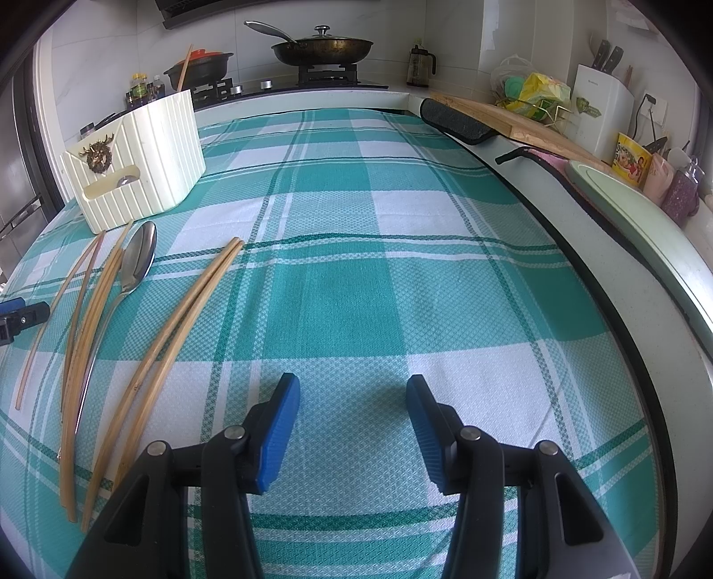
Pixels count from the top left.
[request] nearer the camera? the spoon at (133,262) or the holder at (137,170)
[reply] The nearer one is the spoon.
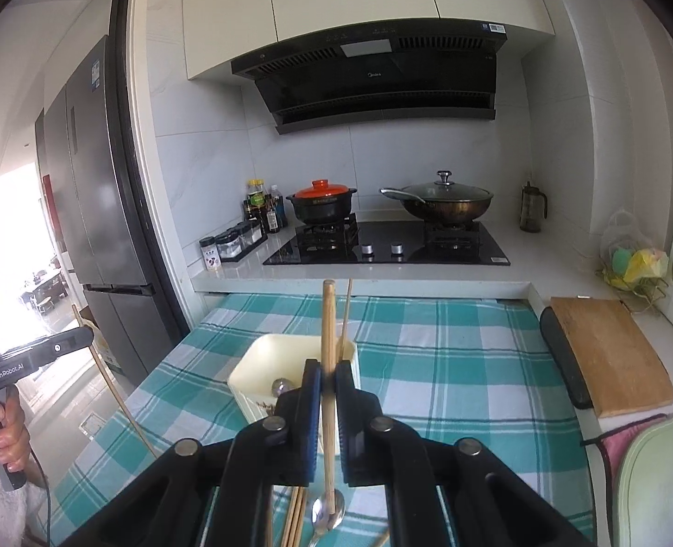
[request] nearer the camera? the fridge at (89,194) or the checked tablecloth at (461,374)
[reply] The nearer one is the checked tablecloth.
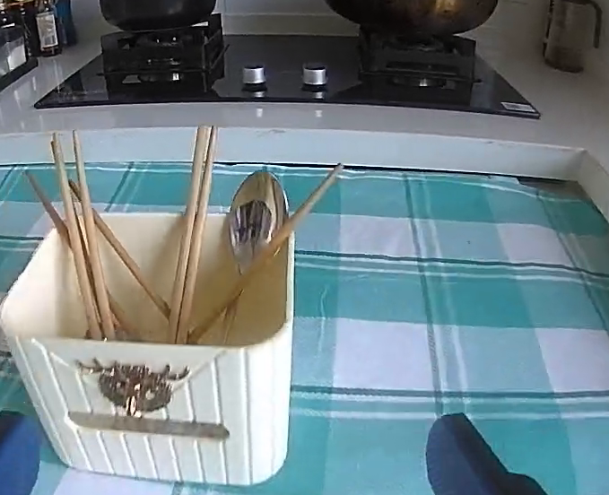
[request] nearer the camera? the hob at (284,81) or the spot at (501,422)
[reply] The nearer one is the spot at (501,422).
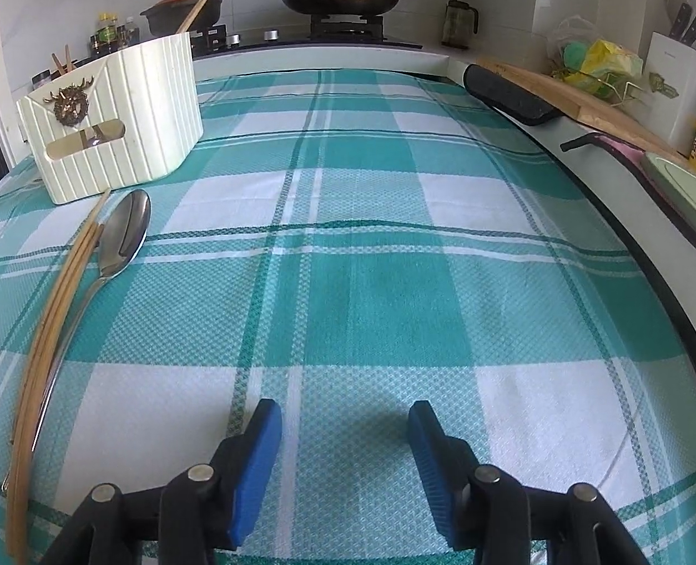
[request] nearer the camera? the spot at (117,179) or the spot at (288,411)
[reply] The nearer one is the spot at (288,411).
